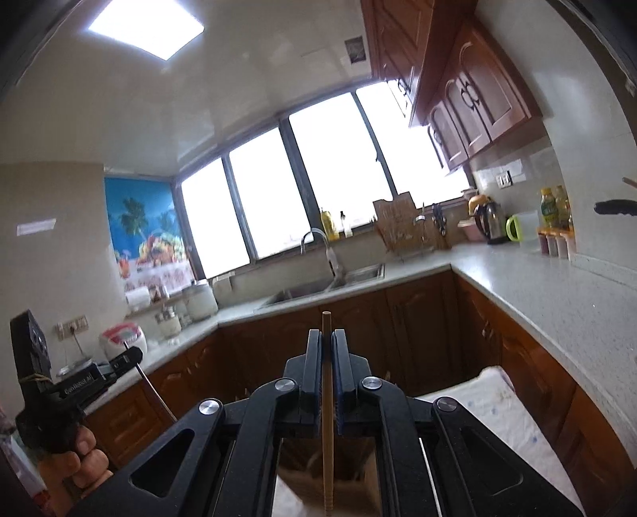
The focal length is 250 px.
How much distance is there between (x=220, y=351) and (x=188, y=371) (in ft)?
0.996

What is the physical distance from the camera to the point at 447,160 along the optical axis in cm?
121.0

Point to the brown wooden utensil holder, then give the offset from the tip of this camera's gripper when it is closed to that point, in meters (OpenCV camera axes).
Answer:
[350,473], offset (0.033, 0.214, 0.098)

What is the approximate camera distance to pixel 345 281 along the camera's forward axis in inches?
59.57

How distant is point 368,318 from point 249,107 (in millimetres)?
1780

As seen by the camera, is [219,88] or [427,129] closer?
[219,88]

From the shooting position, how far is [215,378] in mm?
1298

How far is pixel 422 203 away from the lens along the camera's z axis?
1.646m

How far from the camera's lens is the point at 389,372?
49.29 inches

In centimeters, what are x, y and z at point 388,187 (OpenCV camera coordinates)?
(49.9, -65.4, 174.7)

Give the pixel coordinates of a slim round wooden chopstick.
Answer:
(327,418)

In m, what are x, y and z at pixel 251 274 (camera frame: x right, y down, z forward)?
(-0.593, 0.011, 1.981)

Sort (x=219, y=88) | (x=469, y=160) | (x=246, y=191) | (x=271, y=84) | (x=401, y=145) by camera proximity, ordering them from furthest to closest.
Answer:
(x=246, y=191) > (x=401, y=145) > (x=271, y=84) > (x=219, y=88) > (x=469, y=160)

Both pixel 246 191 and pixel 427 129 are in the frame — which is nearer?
pixel 427 129

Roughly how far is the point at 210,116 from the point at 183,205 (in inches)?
41.16

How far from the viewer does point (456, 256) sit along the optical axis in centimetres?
112.4

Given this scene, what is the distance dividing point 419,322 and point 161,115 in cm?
208.2

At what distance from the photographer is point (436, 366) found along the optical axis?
1.194 meters

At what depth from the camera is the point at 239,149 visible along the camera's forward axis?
1980 mm
